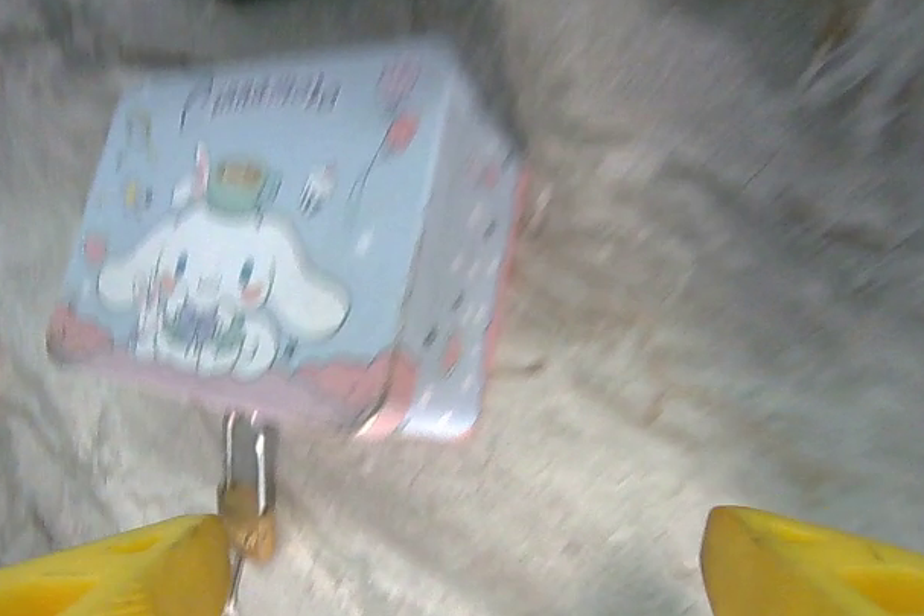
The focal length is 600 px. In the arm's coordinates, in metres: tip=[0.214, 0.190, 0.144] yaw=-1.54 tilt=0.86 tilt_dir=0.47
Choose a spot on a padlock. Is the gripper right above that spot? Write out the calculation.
Padlock: at (245, 520)
Where the gripper would land: (631, 520)
Gap right in the picture ≈ -0.155 m
Gap up in the picture ≈ 0.001 m
Picture right, in the arm's axes = (cos(yaw), sin(yaw)) = (cos(-1.54), sin(-1.54)) = (0.031, -1.000)
Picture up, in the arm's axes = (-sin(yaw), cos(yaw)) = (1.000, 0.031)
Move = gap right × picture right + gap up × picture up = -0.155 × (0.031, -1.000) + 0.001 × (1.000, 0.031) = (-0.004, 0.155) m
Target = tip + move = (0.214, 0.190) + (-0.004, 0.155) = (0.210, 0.345) m
Length of the move = √((-0.004)² + 0.155²) = 0.155 m
Lined up (within 0.02 m)? 0.155 ≥ 0.02, so no
